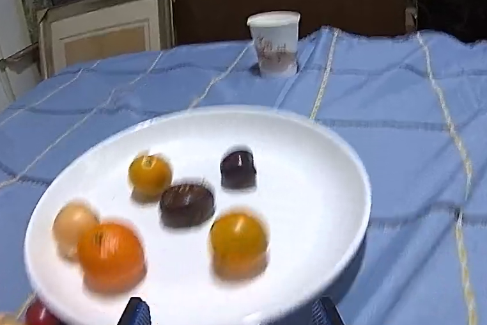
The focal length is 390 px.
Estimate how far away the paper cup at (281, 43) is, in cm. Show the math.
Actual span ~ 6.3 cm
Opposite edges: (252, 43), (298, 43)
Span in pixels = 298 - 252 = 46 px
Depth = focal length * actual span / span in pixels = 390 * 6.3 / 46 = 53.4 cm
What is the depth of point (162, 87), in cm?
56.4
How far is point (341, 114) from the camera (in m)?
0.426
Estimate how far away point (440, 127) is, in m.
0.377
